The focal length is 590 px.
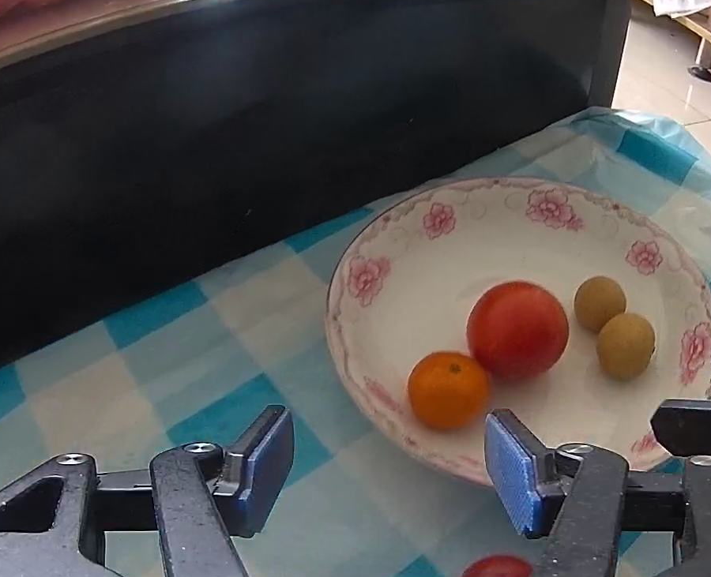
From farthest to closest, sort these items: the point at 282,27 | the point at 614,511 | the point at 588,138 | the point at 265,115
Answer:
1. the point at 588,138
2. the point at 265,115
3. the point at 282,27
4. the point at 614,511

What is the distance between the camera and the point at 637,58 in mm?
1138

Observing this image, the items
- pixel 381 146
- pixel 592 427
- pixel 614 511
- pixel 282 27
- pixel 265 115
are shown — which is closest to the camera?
pixel 614 511

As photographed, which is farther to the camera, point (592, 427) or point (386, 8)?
point (386, 8)

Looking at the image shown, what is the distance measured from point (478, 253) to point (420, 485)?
12.4 centimetres

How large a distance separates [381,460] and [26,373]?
18.1cm

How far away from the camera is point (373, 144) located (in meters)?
0.321

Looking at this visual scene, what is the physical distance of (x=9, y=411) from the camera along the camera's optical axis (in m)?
0.248

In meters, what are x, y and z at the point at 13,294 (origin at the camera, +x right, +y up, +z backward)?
(-0.173, -0.003, -0.263)

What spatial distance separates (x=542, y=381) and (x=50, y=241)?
238 millimetres

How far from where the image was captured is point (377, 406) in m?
0.216

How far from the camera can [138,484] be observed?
8.9 centimetres

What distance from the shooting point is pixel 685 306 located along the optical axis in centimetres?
24.4

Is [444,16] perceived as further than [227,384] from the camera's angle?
Yes

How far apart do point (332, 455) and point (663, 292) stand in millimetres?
172

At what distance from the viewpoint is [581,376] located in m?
0.244

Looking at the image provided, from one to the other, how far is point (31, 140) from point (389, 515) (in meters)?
0.222

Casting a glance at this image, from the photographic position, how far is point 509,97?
13.68 inches

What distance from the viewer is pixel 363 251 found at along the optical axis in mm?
274

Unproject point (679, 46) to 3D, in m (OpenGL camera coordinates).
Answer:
(0.771, 0.586, -1.185)

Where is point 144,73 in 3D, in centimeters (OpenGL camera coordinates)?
(-9.5, 9.5, -23.9)

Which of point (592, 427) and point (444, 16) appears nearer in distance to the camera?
point (592, 427)

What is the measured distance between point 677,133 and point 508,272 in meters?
0.188
